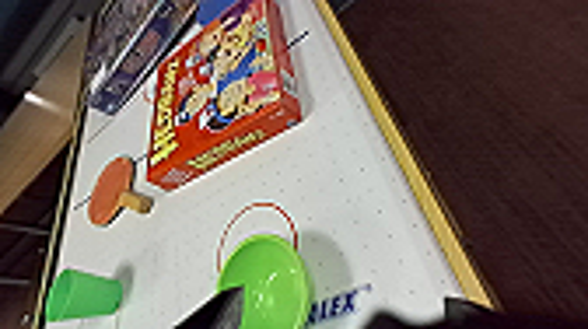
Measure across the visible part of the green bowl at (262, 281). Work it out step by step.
Real size ~ 9.3 cm
Endpoints: (218, 281), (306, 281)
Size in pixels = 306 - 218 = 88 px
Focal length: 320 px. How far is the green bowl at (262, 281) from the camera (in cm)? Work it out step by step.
Depth = focal length * real size / size in pixels = 320 * 9.3 / 88 = 33.8 cm
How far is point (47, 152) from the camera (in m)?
1.04
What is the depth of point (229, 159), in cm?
47.0
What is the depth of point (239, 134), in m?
0.42
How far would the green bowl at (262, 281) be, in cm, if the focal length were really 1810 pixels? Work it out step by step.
Depth = focal length * real size / size in pixels = 1810 * 9.3 / 88 = 191.3 cm
